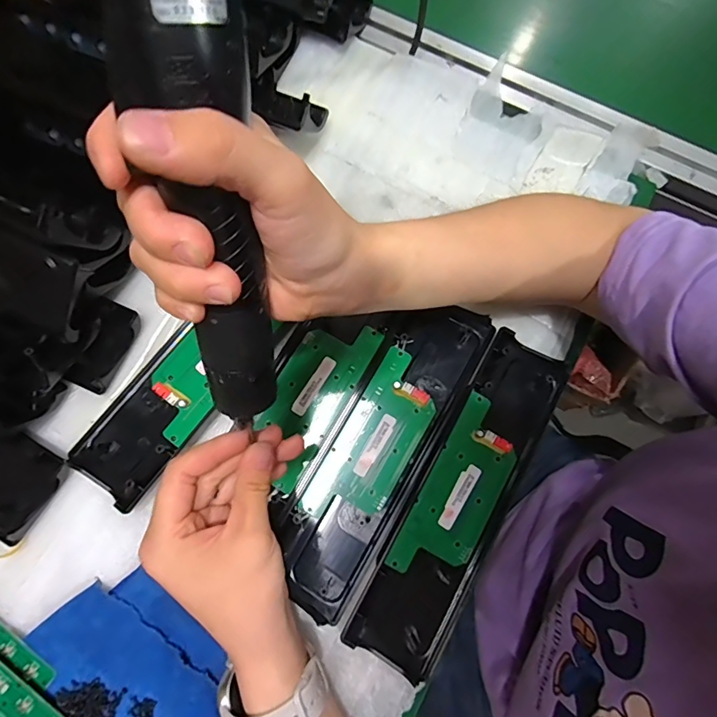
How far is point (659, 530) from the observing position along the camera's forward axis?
0.801ft

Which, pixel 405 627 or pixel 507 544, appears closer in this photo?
pixel 405 627

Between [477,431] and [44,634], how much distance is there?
332 mm

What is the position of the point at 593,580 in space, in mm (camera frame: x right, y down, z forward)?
(138, 131, 270)

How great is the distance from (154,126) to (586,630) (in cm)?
33.0

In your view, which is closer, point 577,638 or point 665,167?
point 577,638

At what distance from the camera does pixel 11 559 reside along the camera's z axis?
12.88 inches

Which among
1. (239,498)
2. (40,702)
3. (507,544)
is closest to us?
(239,498)

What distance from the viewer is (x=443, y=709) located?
477mm

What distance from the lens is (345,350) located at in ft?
1.168

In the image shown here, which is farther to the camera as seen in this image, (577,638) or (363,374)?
(363,374)

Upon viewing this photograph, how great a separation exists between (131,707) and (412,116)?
1.660 ft

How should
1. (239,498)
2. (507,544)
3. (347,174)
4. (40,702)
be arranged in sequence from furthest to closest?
(507,544)
(347,174)
(40,702)
(239,498)

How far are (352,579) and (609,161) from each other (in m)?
0.413

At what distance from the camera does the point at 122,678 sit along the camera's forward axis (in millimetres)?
308

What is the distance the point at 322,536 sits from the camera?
0.333 m

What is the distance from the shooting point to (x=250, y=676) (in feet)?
0.800

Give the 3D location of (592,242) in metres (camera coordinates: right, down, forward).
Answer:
(0.151, -0.075, 0.296)

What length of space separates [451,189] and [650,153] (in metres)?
0.185

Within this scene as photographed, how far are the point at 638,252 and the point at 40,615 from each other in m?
0.468

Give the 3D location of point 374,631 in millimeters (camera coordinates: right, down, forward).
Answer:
(11, 189, 316)

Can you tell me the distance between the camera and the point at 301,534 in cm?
33.3

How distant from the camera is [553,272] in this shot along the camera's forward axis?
0.287 m
